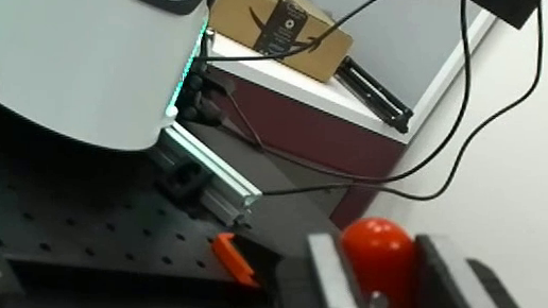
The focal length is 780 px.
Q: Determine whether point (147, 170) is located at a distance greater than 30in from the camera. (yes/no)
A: no
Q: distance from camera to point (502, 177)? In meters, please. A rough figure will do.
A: 1.84m.
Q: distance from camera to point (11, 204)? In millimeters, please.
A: Maybe 381mm.
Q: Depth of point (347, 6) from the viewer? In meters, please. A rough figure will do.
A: It's about 2.08m away.
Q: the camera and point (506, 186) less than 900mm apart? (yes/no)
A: no
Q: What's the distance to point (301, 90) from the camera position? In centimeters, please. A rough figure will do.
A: 162cm.
